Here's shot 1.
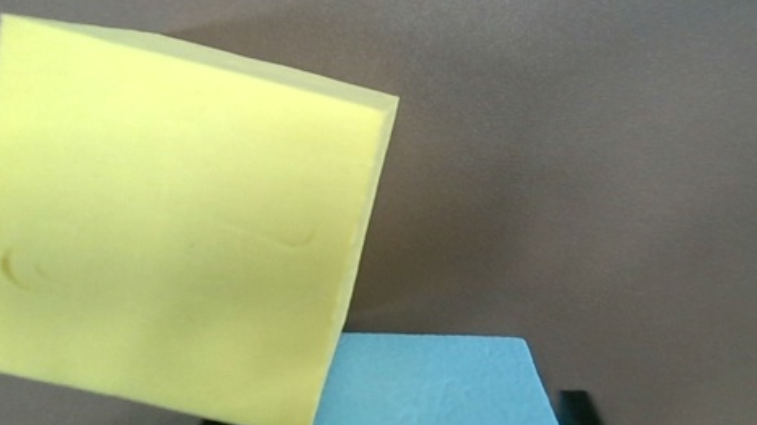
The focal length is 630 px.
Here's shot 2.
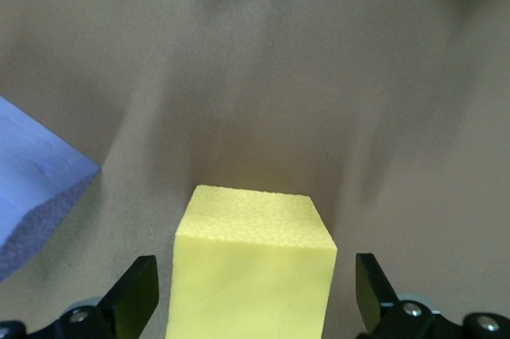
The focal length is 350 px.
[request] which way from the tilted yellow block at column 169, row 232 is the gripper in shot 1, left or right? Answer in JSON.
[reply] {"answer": "right"}
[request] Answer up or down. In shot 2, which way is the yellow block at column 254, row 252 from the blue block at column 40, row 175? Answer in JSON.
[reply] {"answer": "down"}
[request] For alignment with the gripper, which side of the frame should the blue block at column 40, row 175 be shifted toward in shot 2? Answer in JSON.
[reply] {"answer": "right"}
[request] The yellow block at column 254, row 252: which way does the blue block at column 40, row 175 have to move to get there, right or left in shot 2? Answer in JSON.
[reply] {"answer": "right"}
